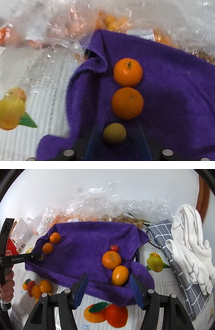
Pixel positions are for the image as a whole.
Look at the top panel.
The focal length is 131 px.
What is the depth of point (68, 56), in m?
0.204
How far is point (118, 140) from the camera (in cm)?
13.4
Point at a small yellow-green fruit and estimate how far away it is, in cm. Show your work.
Position in the image: (114, 134)
Edges: (114, 122), (114, 144)
Apparent size = 144 - 122 = 22 px
Physical size: about 2.3 cm
Distance from the camera = focal length * physical size / apparent size = 131 * 2.3 / 22 = 13.7 cm
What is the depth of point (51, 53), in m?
0.198
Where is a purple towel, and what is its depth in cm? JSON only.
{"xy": [179, 83], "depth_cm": 22.7}
